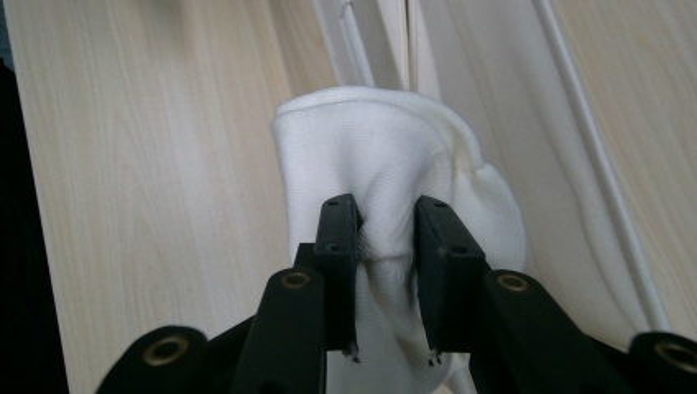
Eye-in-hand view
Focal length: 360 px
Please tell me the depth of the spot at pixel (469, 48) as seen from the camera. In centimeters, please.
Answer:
27.0 cm
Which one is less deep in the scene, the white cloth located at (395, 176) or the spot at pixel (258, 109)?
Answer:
The white cloth located at (395, 176)
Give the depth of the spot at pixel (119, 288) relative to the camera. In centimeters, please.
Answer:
25.6 cm
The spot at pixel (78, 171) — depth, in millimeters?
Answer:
269 mm
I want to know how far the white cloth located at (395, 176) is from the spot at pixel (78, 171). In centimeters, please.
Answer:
27.8 cm
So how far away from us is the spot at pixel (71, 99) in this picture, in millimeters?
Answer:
278 mm
